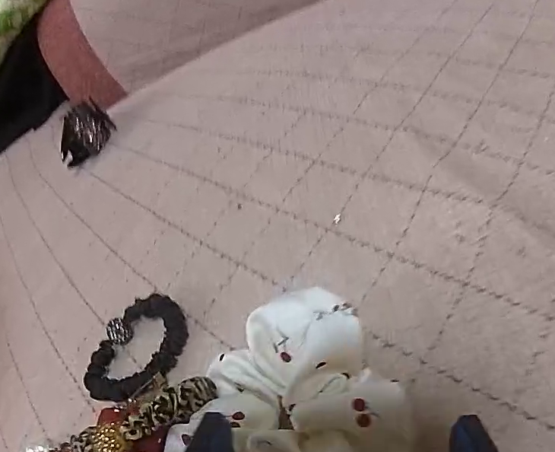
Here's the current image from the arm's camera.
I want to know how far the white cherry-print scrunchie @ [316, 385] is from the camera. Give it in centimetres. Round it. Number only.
13

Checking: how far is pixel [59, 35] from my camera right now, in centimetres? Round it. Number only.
51

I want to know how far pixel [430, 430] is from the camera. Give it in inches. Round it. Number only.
5

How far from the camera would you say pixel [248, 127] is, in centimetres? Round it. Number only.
30

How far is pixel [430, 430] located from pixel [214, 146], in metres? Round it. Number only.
0.23

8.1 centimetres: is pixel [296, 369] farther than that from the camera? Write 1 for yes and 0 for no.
1

